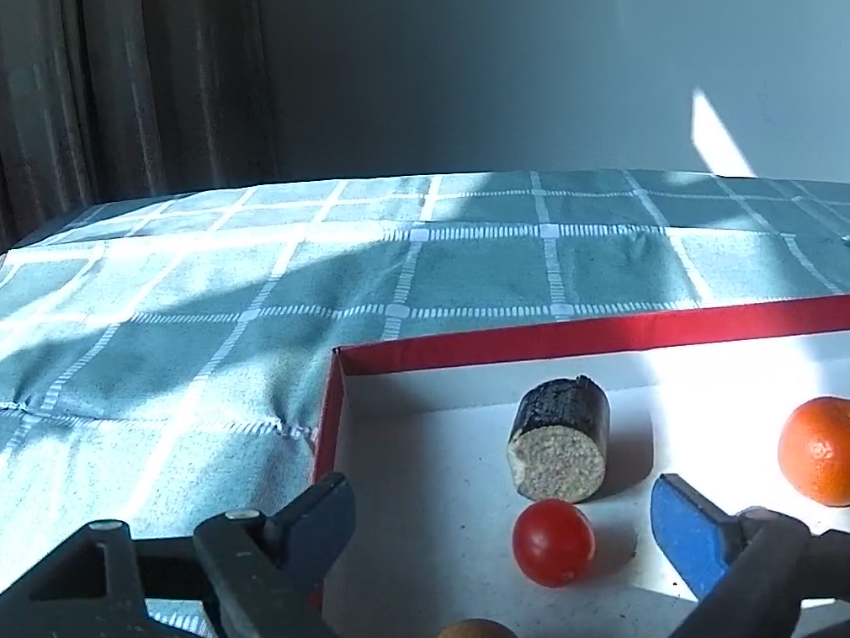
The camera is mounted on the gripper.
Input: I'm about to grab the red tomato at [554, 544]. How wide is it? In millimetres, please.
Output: Something like 25 mm.
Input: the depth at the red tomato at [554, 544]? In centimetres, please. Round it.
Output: Around 17 cm.
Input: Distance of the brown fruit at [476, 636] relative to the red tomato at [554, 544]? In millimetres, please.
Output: It's about 39 mm.
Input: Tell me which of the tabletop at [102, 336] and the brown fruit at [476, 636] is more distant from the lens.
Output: The tabletop, I'd say.
